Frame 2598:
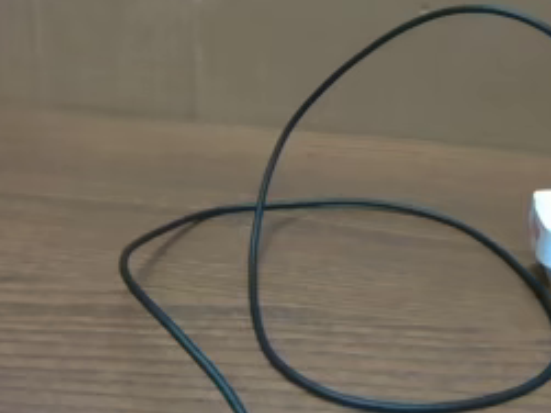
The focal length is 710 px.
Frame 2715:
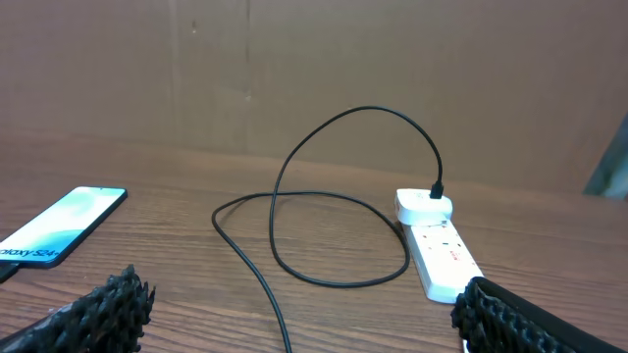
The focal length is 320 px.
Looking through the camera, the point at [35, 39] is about 589 millimetres away.
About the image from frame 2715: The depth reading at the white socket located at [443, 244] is 379 millimetres.
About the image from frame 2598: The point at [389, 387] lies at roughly 358 millimetres from the camera.
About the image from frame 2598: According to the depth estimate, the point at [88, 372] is 369 millimetres from the camera.
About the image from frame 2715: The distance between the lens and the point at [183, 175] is 542 millimetres.
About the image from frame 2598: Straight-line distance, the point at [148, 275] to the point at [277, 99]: 244 millimetres.
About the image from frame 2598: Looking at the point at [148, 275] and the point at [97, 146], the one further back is the point at [97, 146].
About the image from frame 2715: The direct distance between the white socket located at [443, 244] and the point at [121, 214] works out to 419 millimetres.
